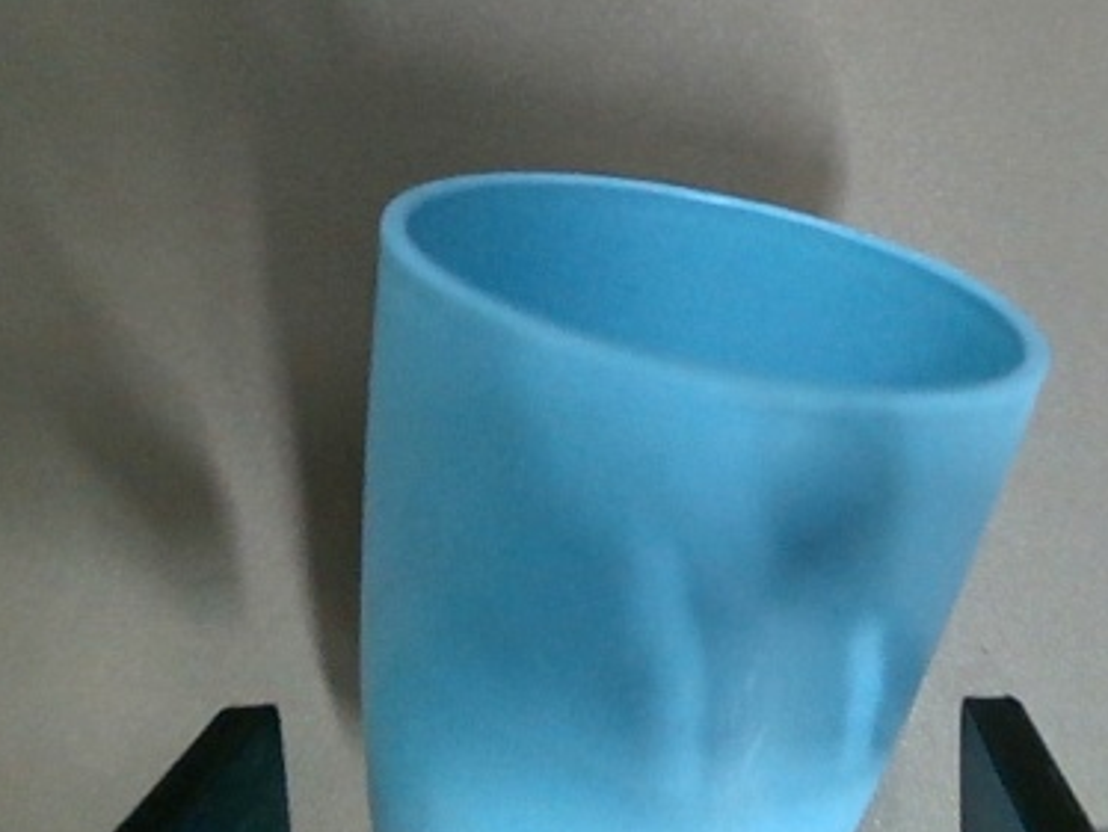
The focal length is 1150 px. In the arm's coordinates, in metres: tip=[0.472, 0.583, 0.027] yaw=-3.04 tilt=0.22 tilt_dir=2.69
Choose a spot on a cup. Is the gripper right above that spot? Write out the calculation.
Cup: at (679, 567)
Going straight down, the gripper lands at: (625, 720)
Offset right in the picture ≈ 0.000 m
Offset up in the picture ≈ 0.046 m
Picture right, in the arm's axes = (cos(yaw), sin(yaw)) = (cos(-3.04), sin(-3.04)) = (-0.995, -0.101)
Picture up, in the arm's axes = (-sin(yaw), cos(yaw)) = (0.101, -0.995)
Move = offset right * picture right + offset up * picture up = 0.000 * (-0.995, -0.101) + 0.046 * (0.101, -0.995) = (0.005, -0.046) m
Target = tip + move = (0.472, 0.583) + (0.005, -0.046) = (0.477, 0.537) m
Distance to move = sqrt(0.005^2 + (-0.046)^2) = 0.046 m
Lined up (within 0.02 m)? 0.046 >= 0.02, so no
